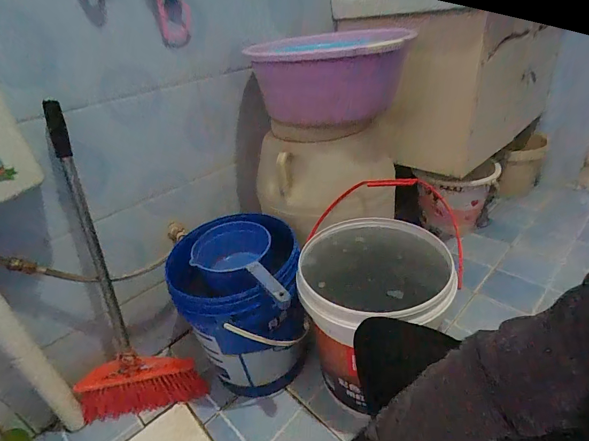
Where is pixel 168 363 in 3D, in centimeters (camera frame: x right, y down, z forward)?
(-30.7, 34.8, 82.5)

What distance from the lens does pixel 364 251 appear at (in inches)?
30.10

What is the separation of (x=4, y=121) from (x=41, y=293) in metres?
0.362

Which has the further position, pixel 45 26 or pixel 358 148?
pixel 358 148

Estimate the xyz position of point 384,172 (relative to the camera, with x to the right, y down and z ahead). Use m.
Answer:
(0.287, -0.153, 1.088)

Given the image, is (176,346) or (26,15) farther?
(176,346)

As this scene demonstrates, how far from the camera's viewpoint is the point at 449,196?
1.199 metres

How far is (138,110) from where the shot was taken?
765 millimetres

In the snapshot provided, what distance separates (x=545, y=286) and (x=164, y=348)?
3.945ft

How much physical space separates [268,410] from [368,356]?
18.49 inches

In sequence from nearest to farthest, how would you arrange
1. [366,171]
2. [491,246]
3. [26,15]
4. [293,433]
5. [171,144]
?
1. [26,15]
2. [293,433]
3. [171,144]
4. [366,171]
5. [491,246]

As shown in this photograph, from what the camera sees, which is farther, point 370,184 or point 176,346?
point 176,346

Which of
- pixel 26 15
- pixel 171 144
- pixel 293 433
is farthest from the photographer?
pixel 171 144

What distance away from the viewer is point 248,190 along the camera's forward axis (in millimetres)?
1022

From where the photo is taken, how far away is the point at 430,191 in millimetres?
1187

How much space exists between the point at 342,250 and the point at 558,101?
122.3 centimetres

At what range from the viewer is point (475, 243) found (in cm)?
128.0

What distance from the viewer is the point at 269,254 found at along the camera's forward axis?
2.573 ft

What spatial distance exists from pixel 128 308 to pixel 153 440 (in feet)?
1.107

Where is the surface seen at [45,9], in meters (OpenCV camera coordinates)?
(-0.443, -0.375, 0.603)

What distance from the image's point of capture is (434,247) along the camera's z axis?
73.9 cm

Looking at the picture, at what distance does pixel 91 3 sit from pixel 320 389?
0.947 m

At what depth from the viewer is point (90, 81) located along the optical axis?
71.3 cm
